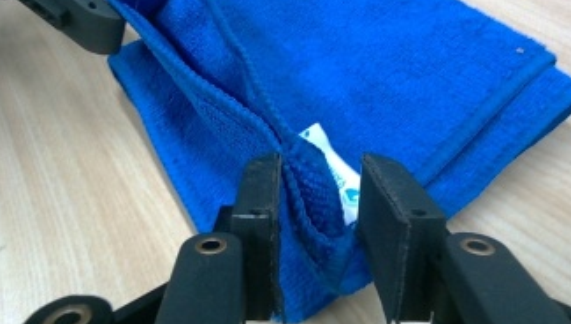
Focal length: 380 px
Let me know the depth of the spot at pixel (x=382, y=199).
about 8cm
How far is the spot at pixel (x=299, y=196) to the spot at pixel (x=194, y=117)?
about 8cm
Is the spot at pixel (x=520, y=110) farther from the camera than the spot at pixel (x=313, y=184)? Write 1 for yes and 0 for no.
1
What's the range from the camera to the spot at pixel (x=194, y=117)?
about 16cm
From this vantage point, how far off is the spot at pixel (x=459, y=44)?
about 15cm
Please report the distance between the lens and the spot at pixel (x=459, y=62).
about 15cm
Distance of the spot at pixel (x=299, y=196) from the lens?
about 10cm
